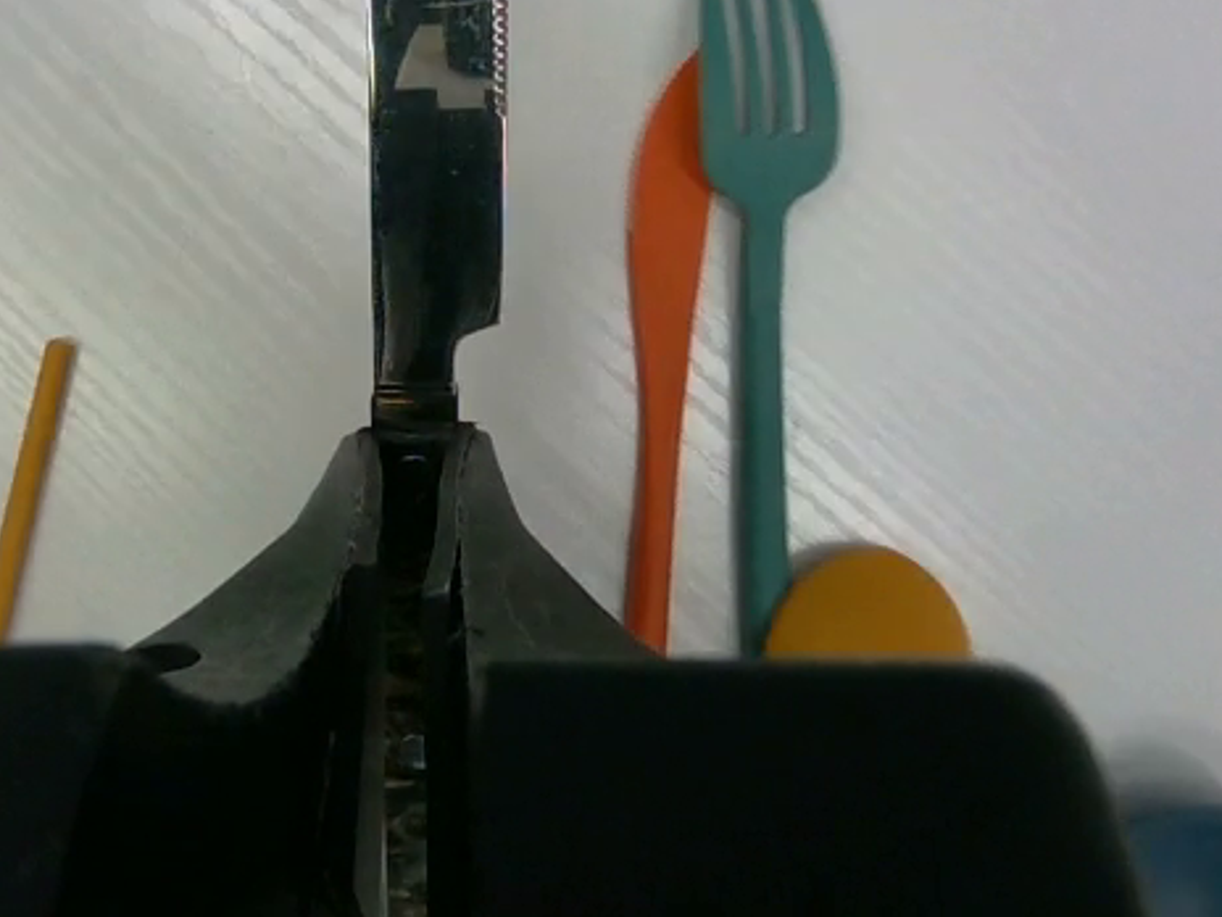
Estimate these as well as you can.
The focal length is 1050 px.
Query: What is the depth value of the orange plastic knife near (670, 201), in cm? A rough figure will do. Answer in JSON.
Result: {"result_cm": 18}
